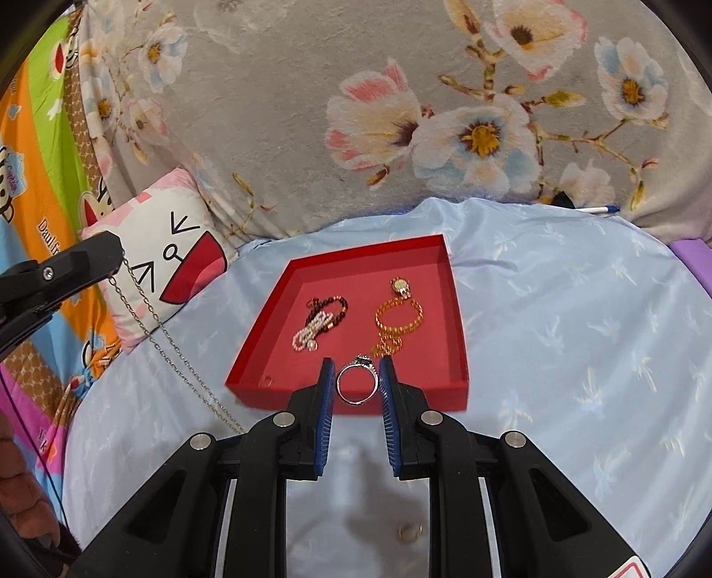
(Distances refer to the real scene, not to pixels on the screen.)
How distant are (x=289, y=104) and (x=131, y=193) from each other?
54.5cm

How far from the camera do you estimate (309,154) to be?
1.475ft

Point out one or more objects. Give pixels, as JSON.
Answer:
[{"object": "thin silver chain necklace", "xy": [178, 353]}, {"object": "silver ring", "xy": [357, 383]}, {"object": "gold chain bracelet", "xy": [397, 318]}, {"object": "red tray", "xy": [455, 320]}]

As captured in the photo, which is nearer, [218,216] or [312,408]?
[312,408]

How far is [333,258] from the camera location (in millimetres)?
419

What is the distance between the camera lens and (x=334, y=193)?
512mm

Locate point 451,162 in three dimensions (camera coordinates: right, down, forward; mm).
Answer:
(157, -230, 406)

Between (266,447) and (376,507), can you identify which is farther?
(376,507)

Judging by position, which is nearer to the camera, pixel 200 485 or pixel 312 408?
pixel 200 485

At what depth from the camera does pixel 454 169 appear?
0.413m

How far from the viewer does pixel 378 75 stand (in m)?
0.309

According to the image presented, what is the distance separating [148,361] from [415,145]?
2.063ft

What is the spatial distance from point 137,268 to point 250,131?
37.1 cm

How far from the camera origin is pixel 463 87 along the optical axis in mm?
291

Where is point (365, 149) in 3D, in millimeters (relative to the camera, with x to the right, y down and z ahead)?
(12, -256, 423)

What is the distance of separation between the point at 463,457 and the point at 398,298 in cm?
29.9

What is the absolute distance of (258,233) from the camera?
63.6 centimetres

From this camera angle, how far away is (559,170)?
342mm
